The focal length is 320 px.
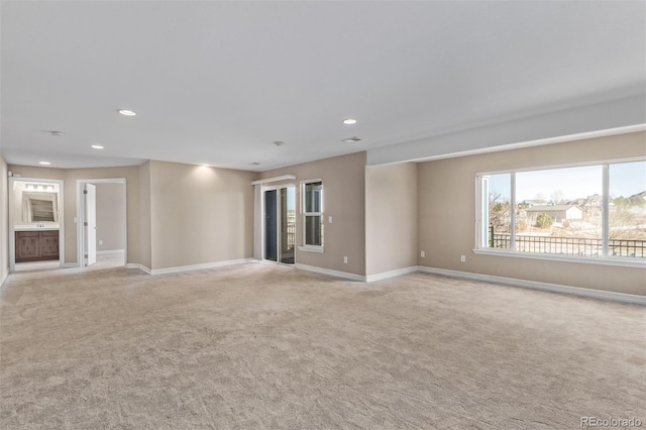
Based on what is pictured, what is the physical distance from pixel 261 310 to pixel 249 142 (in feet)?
8.25

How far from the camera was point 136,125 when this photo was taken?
3926mm

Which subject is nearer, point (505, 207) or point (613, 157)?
point (613, 157)

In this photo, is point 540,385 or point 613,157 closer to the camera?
point 540,385

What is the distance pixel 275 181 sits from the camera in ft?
25.1

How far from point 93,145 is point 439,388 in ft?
19.1

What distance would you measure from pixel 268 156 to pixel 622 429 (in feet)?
18.5

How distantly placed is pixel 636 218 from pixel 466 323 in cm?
315

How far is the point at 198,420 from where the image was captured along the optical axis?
191 cm

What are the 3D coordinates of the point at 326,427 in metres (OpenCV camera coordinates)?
(0.02, 1.24, 1.85)

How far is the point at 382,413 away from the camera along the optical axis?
6.49ft

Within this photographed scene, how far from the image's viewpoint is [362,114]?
3.57 meters

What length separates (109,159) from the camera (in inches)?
254

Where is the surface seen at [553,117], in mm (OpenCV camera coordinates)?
(2536, -1071, 3471)

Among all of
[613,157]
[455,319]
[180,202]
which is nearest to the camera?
[455,319]

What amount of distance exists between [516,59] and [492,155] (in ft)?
12.7

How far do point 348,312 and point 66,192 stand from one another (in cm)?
746

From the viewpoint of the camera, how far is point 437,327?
344 centimetres

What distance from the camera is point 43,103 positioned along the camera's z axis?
3.11 meters

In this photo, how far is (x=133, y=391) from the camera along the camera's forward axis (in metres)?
2.22

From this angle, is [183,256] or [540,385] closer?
[540,385]

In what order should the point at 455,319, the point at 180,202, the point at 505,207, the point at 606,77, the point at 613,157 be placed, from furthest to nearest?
1. the point at 180,202
2. the point at 505,207
3. the point at 613,157
4. the point at 455,319
5. the point at 606,77

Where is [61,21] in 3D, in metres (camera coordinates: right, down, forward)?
(-1.49, -1.10, 1.79)
